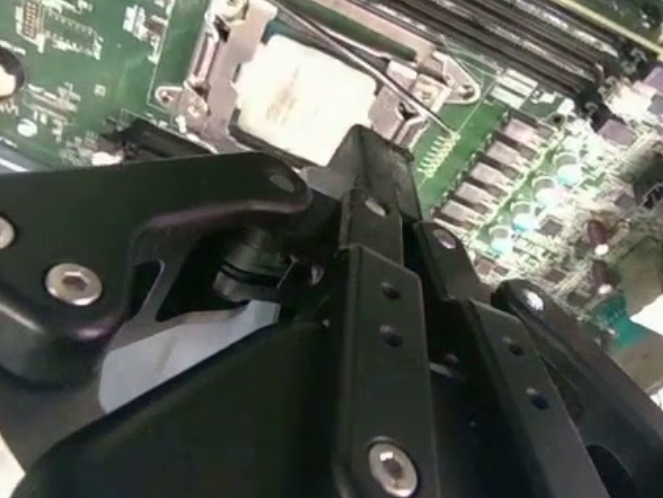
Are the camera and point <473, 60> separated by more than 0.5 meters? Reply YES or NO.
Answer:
NO
